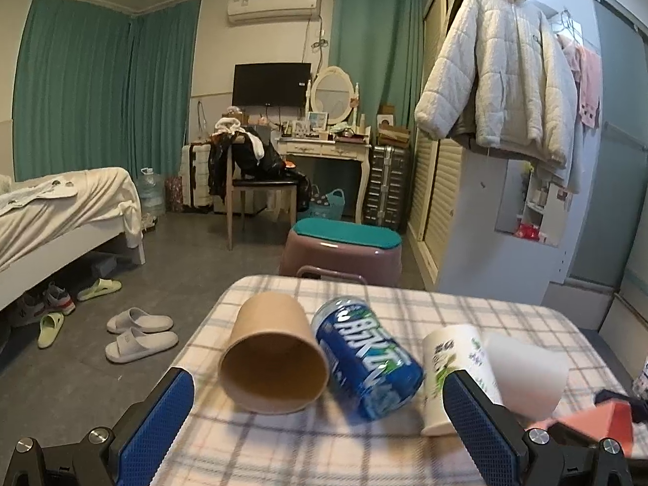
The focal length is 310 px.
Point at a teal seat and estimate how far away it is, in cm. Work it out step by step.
Location: (344, 248)
Opposite edges: (285, 245), (401, 257)
Size in the image = √((401 − 285)² + (257 − 245)²) = 117 px
True size ≈ 31.9 cm
Depth = focal length × true size ÷ size in the image = 310 × 31.9 ÷ 117 = 84.5 cm
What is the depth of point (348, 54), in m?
2.104
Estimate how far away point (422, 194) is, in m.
2.054
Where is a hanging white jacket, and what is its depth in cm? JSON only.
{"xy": [497, 75], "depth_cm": 70.6}
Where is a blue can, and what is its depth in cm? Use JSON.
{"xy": [366, 357], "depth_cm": 23.2}
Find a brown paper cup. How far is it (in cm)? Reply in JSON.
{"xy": [274, 354], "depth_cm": 29.4}
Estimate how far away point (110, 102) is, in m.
2.347
